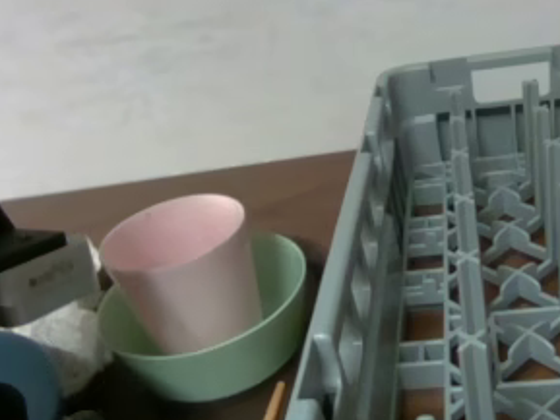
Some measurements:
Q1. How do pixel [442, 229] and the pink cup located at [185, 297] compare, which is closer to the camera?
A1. The pink cup located at [185, 297]

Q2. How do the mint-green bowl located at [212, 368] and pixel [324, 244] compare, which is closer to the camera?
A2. The mint-green bowl located at [212, 368]

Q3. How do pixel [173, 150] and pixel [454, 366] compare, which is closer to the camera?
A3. Pixel [454, 366]

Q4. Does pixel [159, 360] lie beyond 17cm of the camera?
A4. Yes

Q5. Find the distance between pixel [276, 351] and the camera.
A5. Around 33.9cm

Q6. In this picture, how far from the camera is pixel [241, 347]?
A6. Around 32.4cm

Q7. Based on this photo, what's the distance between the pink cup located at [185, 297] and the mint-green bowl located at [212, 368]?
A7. Around 3.9cm

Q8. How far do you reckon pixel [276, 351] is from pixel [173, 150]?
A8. Around 36.4cm

